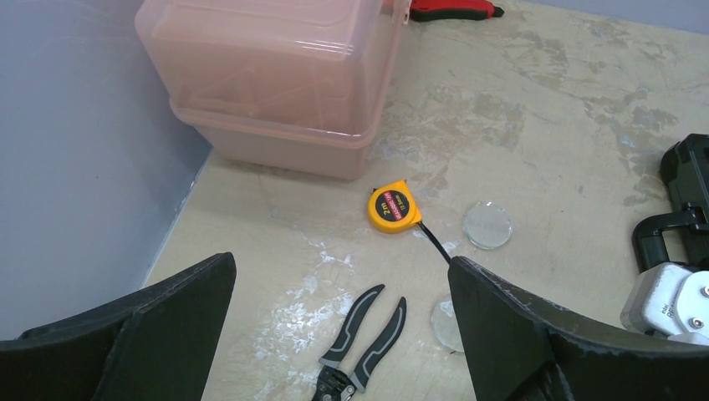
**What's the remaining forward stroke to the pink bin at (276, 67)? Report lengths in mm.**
Roughly 200 mm.

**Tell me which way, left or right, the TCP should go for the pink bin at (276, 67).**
Left.

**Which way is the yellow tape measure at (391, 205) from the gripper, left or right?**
Right.

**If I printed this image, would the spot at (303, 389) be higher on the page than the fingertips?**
No.

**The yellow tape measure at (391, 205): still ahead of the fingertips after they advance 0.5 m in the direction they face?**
No.

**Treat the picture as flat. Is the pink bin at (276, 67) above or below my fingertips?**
Above.

